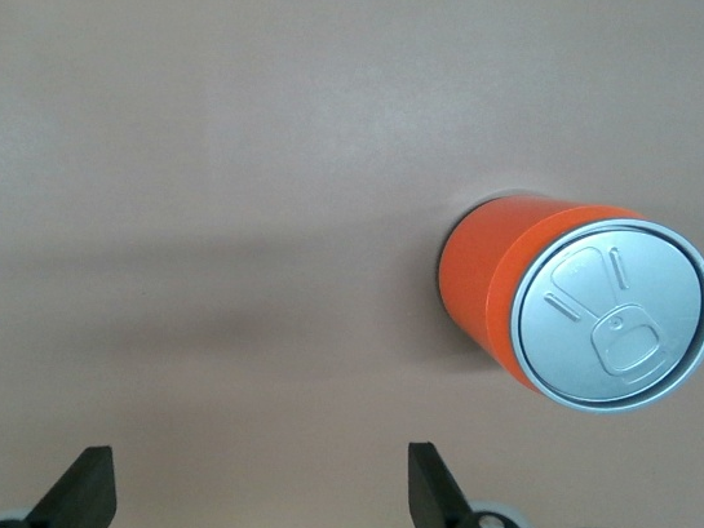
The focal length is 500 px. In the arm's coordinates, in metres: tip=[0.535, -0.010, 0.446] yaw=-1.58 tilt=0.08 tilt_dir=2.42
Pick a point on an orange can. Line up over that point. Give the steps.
Orange can: pixel (571, 313)
Going straight down, the gripper lands at: (302, 251)
Gap right in the picture: about 0.224 m
Gap up in the picture: about -0.022 m
Picture right, in the arm's axes = (cos(yaw), sin(yaw)) = (cos(-1.58), sin(-1.58)) = (-0.009, -1.000)
Picture up, in the arm's axes = (-sin(yaw), cos(yaw)) = (1.000, -0.009)
Move = gap right * picture right + gap up * picture up = 0.224 * (-0.009, -1.000) + (-0.022) * (1.000, -0.009) = (-0.024, -0.224) m
Goal = tip + move = (0.535, -0.010) + (-0.024, -0.224) = (0.511, -0.234) m
Length of the move = sqrt((-0.024)^2 + (-0.224)^2) = 0.225 m
Lined up before the move (within 0.02 m)? 0.225 >= 0.02, so no
